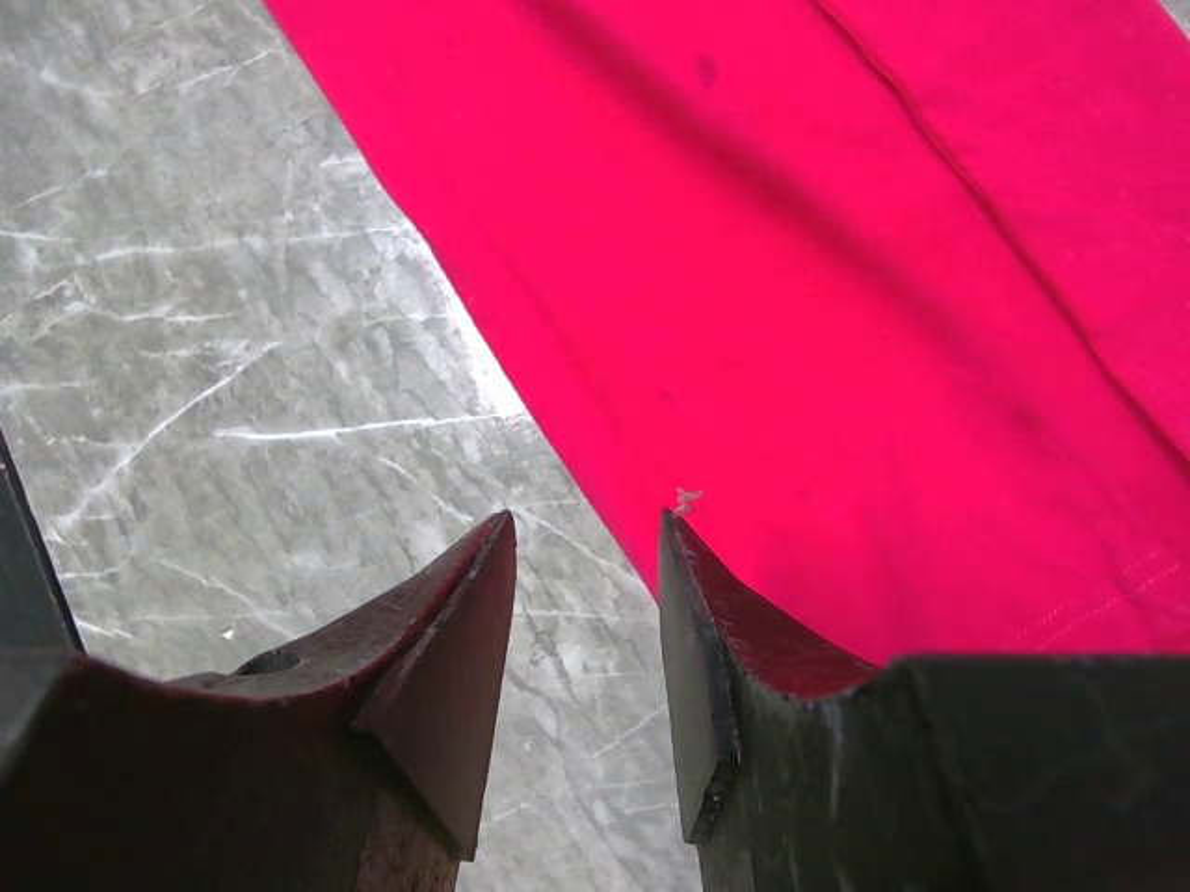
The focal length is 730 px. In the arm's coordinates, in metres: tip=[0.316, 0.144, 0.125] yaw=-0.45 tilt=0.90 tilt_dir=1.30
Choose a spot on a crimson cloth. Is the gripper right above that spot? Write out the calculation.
Crimson cloth: pixel (832, 268)
Spot straight below the gripper: (664, 497)
Offset right in the image ≈ 0.056 m
Offset up in the image ≈ 0.077 m
Image right, in the arm's axes = (cos(yaw), sin(yaw)) = (cos(-0.45), sin(-0.45)) = (0.900, -0.435)
Image up, in the arm's axes = (-sin(yaw), cos(yaw)) = (0.435, 0.900)
Move = offset right × image right + offset up × image up = 0.056 × (0.900, -0.435) + 0.077 × (0.435, 0.900) = (0.084, 0.045) m
New position = tip + move = (0.316, 0.144) + (0.084, 0.045) = (0.400, 0.189) m
Distance to move = √(0.084² + 0.045²) = 0.095 m
Lined up (within 0.02 m)? 0.095 ≥ 0.02, so no
